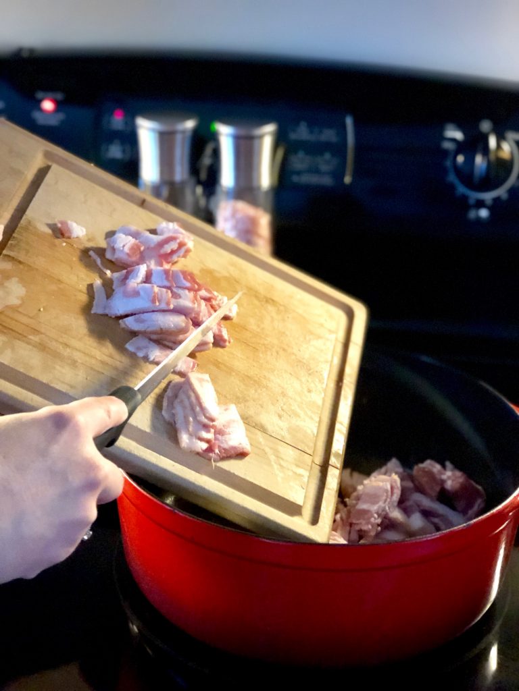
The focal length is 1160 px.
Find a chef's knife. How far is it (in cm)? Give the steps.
Position in the image: (157, 375)
Opposite edges: (95, 444), (239, 292)
Size in pixels = √((239 − 95)² + (444 − 292)²) = 209 px
True size ≈ 18.1 cm
Distance from the camera = focal length × true size / size in pixels = 1160 × 18.1 / 209 = 100.5 cm
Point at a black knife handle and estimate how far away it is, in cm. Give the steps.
Position in the image: (132, 406)
Opposite edges: (99, 450), (134, 389)
Size in pixels = √((134 − 99)² + (450 − 389)²) = 70 px
True size ≈ 5.9 cm
Distance from the camera = focal length × true size / size in pixels = 1160 × 5.9 / 70 = 97.8 cm
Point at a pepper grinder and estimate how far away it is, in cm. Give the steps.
Position in the image: (246, 181)
Opposite edges: (242, 120), (251, 246)
Size in pixels = √((251 − 242)² + (246 − 120)²) = 126 px
True size ≈ 16.0 cm
Distance from the camera = focal length × true size / size in pixels = 1160 × 16.0 / 126 = 147.3 cm
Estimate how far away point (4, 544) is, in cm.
89.4
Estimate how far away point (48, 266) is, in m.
1.089
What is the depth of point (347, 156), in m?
1.510
